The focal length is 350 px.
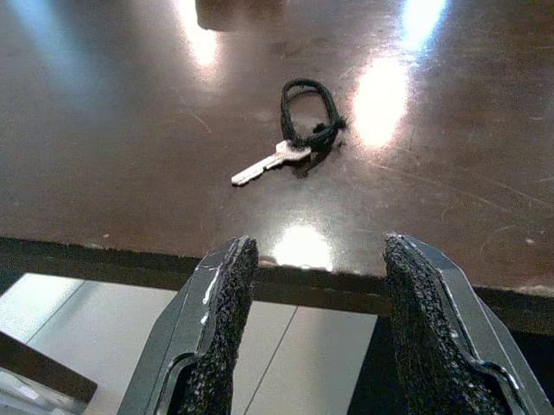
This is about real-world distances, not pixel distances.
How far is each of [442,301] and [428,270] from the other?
0.011 meters

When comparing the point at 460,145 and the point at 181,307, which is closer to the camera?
the point at 181,307

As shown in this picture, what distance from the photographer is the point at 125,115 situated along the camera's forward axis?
25.9 centimetres

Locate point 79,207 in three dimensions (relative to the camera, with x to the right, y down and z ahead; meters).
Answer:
(-0.112, -0.004, 0.199)

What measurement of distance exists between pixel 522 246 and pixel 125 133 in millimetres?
241

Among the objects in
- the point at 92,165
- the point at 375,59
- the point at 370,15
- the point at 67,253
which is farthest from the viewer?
the point at 370,15

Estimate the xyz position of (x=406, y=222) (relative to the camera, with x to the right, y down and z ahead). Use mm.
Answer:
(63, 4, 182)

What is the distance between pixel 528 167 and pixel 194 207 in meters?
0.189

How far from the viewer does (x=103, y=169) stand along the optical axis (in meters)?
0.220

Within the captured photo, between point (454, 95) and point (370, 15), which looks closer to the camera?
point (454, 95)

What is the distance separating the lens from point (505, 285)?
0.514 feet

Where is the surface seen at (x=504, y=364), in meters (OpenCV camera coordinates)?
(0.038, 0.026, 0.063)

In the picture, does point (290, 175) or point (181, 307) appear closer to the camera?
point (181, 307)

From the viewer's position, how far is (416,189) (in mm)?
197

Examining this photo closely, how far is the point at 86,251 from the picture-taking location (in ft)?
0.600

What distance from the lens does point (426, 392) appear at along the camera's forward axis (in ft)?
0.245

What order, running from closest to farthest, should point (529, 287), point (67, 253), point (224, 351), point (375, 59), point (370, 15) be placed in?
point (224, 351) → point (529, 287) → point (67, 253) → point (375, 59) → point (370, 15)

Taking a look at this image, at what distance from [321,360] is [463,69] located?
0.718 meters

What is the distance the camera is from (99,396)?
81.3cm

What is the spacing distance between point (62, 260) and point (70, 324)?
0.880 meters

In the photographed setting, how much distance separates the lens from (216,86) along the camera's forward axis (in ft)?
0.924

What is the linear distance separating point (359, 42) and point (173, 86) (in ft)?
0.556

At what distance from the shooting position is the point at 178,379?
6.3 centimetres
